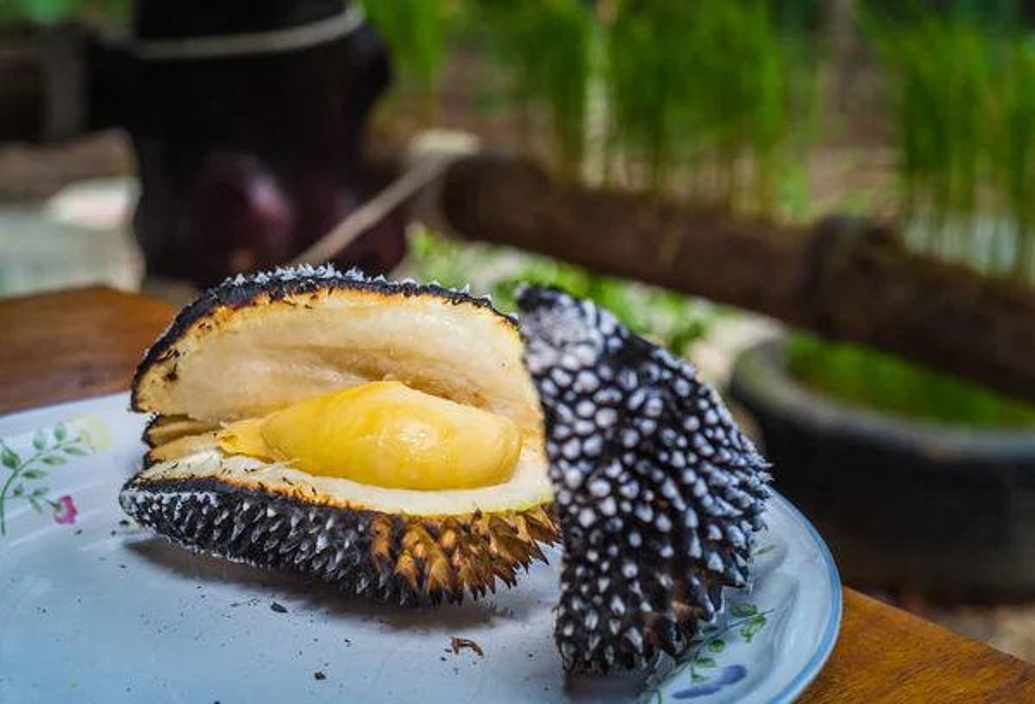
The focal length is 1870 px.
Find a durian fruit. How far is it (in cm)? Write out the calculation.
Pixel: (347, 433)
Edge pixels: (133, 389), (547, 478)
Size in the image = √((547 - 133)² + (478 - 389)²) = 423 px
Actual size ≈ 13.3 cm
Depth = focal length × actual size / size in the image = 1870 × 13.3 / 423 = 58.8 cm
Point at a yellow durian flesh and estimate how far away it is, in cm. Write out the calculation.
Pixel: (383, 440)
Edge pixels: (221, 430), (518, 447)
Size in the image = √((518 - 221)² + (447 - 430)²) = 297 px
Actual size ≈ 9.2 cm
Depth = focal length × actual size / size in the image = 1870 × 9.2 / 297 = 57.9 cm
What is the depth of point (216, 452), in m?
0.609
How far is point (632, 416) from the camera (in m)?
0.516
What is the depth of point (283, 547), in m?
0.560
